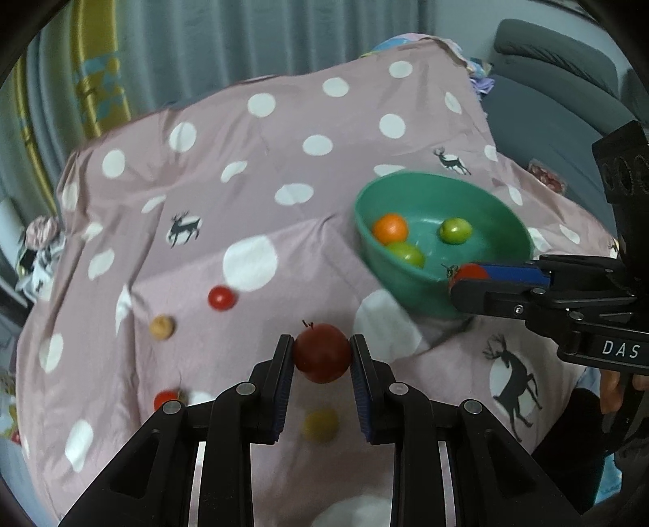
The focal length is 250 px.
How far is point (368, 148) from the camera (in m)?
0.527
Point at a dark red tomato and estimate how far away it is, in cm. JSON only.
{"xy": [323, 354], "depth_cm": 10.4}
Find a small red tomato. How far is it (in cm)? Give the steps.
Location: (221, 298)
Edges: (210, 290), (233, 307)
Apparent size = √((233 - 210)² + (307 - 290)²) = 29 px
Physical size ≈ 3.1 cm
Distance = focal length · physical size / apparent size = 250 · 3.1 / 29 = 26.7 cm
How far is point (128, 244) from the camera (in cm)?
35.2
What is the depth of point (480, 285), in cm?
10.7
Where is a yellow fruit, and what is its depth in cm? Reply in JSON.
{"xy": [321, 424], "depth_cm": 16.2}
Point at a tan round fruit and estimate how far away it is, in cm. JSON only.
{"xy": [161, 326], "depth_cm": 22.6}
